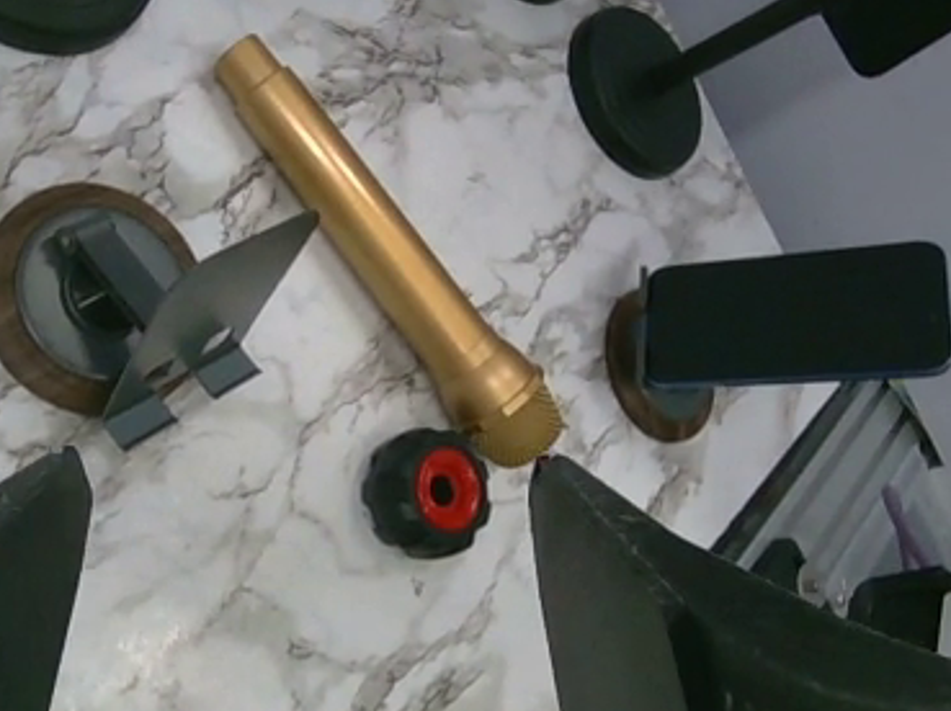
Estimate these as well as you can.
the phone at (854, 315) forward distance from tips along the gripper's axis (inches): 10.0
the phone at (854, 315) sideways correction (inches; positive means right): 10.1
